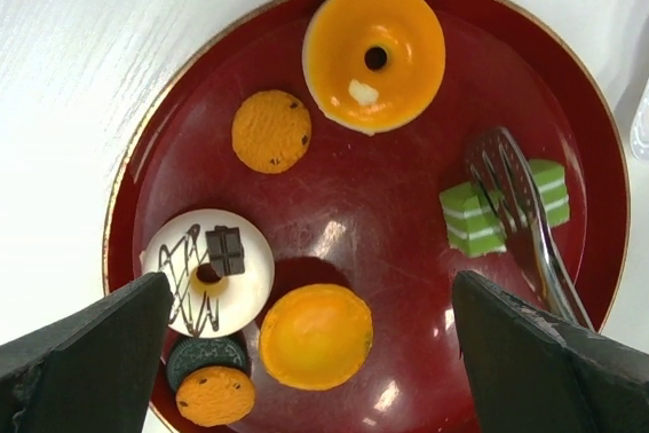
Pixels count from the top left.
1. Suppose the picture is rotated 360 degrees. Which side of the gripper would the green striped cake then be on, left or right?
Right.
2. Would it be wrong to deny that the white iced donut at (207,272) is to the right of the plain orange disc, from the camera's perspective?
No.
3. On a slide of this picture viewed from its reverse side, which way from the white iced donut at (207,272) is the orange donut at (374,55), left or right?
Left.
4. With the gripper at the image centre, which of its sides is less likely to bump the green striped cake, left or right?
Left.
